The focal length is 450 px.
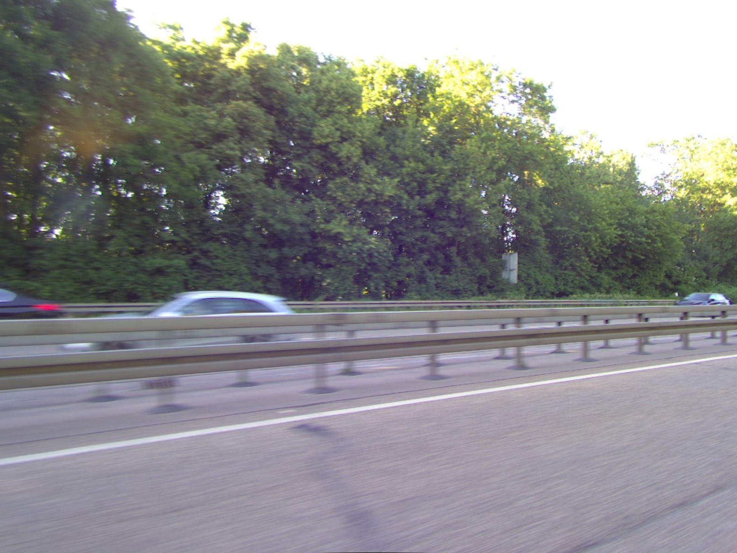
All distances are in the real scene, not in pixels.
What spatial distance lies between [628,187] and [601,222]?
8.42 metres

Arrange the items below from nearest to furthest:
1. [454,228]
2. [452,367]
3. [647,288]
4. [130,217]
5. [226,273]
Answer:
[452,367] < [130,217] < [226,273] < [454,228] < [647,288]

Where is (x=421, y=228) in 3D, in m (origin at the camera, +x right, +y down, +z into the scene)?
(3.20, -2.77, 27.17)

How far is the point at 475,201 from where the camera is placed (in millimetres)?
26074

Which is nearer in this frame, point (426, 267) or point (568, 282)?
point (426, 267)

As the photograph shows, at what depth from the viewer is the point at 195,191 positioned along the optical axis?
2043 centimetres

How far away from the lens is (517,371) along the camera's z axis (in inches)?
286

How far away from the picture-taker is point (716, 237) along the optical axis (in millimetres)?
53084

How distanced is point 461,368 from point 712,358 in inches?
202

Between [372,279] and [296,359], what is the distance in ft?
62.9

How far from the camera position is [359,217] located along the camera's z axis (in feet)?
86.9

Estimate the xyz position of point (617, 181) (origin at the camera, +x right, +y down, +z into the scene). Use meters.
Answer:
(23.17, -8.46, 41.82)

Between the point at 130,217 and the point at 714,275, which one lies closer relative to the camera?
the point at 130,217

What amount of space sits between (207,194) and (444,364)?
1780 centimetres

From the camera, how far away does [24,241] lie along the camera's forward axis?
808 inches

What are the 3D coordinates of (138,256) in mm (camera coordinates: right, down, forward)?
(-10238, -840, 20385)

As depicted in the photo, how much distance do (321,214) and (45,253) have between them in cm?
1255

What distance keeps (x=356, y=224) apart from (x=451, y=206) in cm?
599

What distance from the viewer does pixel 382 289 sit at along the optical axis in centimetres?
2794

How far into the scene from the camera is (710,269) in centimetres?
4402

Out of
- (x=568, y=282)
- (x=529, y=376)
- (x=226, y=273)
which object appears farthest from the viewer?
(x=568, y=282)

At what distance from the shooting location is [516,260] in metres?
32.4

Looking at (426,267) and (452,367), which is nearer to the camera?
(452,367)
